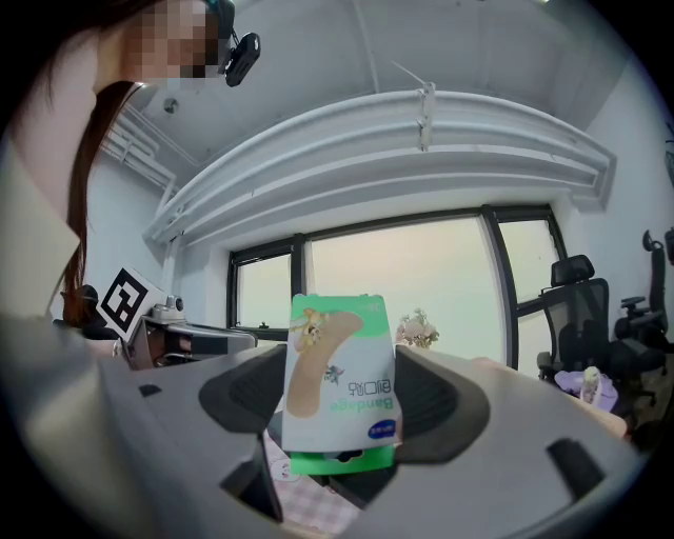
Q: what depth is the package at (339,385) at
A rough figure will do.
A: 3 inches
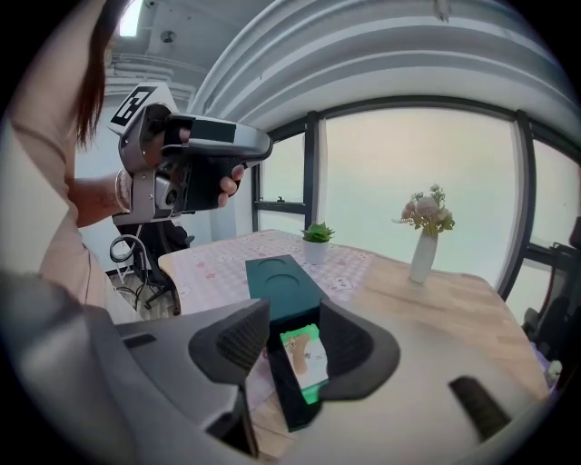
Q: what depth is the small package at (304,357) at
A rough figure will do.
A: 7 inches
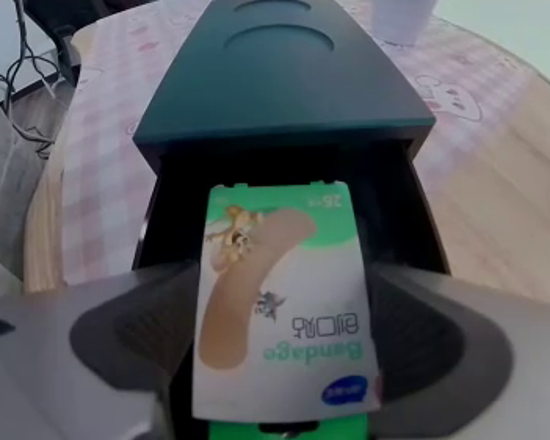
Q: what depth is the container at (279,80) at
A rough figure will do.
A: 5 inches
